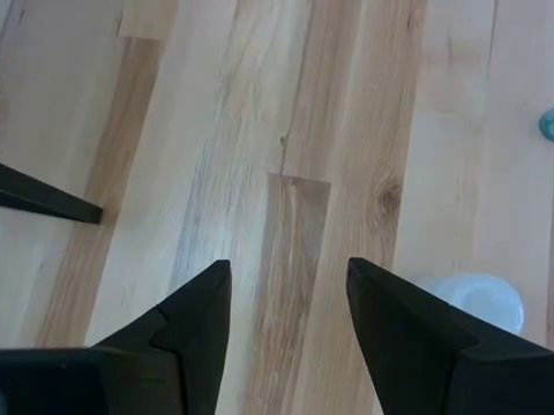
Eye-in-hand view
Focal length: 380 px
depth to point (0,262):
0.233 m
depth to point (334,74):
0.256 m
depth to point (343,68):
0.257 m
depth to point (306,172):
0.242 m
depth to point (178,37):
0.265 m
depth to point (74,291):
0.228 m
